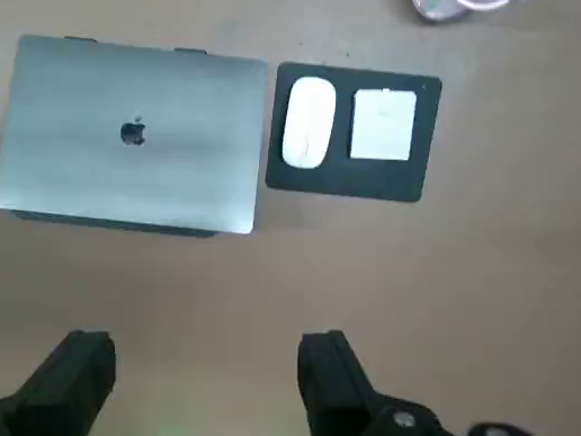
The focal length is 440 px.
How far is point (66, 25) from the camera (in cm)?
54.4
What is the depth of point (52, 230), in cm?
61.1
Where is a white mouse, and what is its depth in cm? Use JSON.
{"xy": [310, 123], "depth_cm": 53.9}
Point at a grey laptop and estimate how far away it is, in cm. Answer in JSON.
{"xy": [131, 133], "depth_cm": 51.4}
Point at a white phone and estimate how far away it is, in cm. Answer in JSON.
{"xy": [383, 123], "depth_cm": 55.4}
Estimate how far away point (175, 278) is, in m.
0.622
